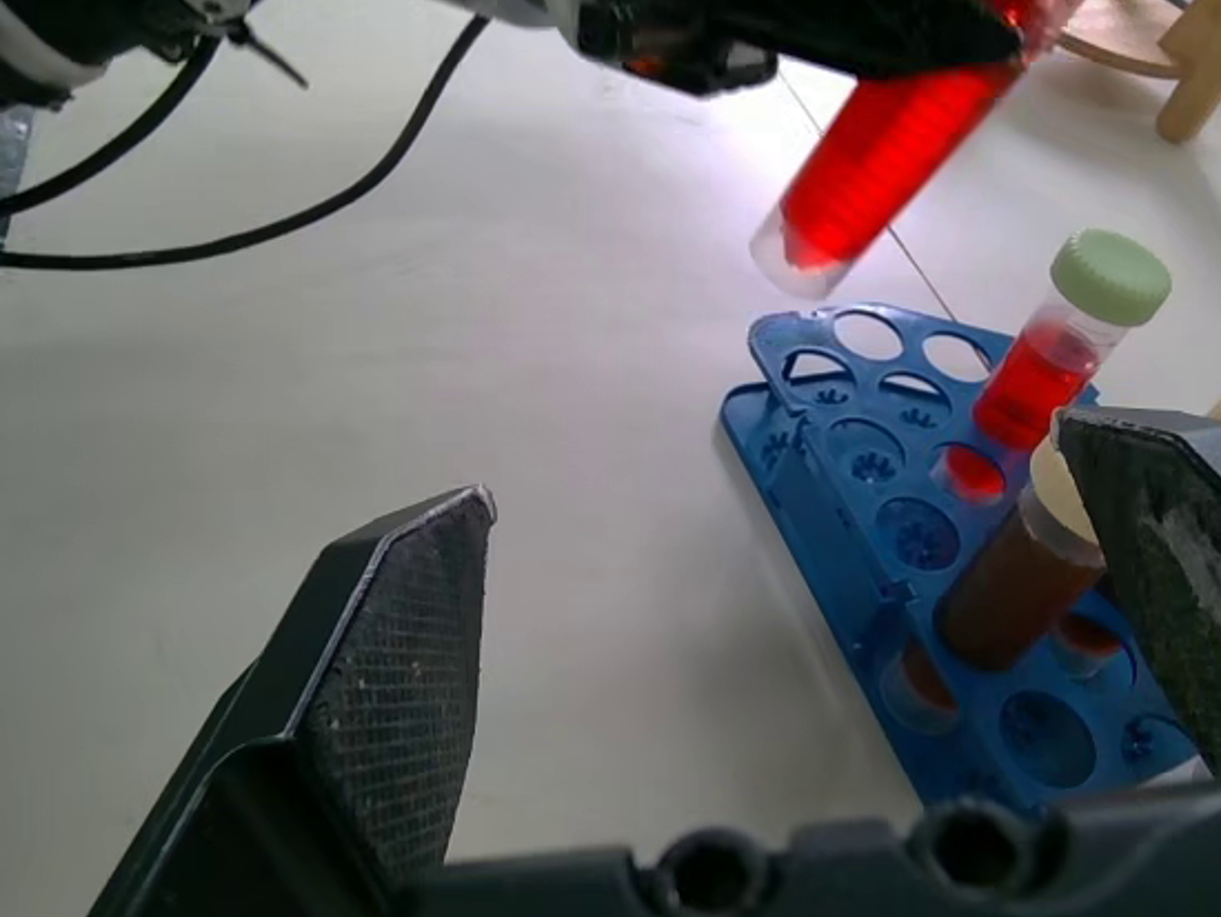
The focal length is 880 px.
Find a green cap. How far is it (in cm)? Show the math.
Location: (1106, 274)
Edges: (1061, 248), (1158, 306)
Size in the image = √((1158 - 1061)² + (306 - 248)²) = 113 px
Physical size ≈ 3.2 cm
Depth = focal length × physical size / size in the image = 880 × 3.2 / 113 = 24.9 cm
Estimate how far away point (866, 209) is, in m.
0.231
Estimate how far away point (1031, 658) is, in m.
0.251
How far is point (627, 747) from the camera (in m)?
0.256
